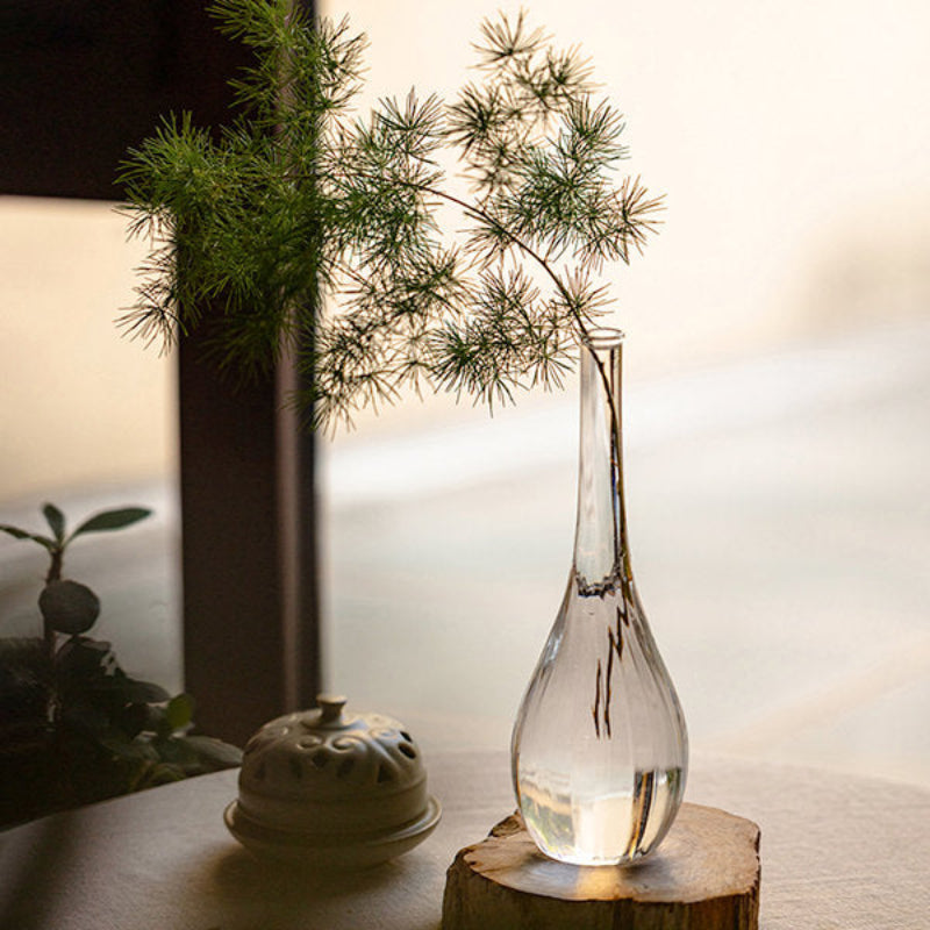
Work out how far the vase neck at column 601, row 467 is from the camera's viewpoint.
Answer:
0.831m
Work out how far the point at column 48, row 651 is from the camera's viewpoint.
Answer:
1.020m
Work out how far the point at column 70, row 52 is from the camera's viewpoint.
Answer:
1.117m
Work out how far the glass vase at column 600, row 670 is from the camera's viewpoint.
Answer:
0.832m
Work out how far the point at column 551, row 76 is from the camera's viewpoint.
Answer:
0.913m
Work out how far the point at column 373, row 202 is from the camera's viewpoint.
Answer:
0.890m
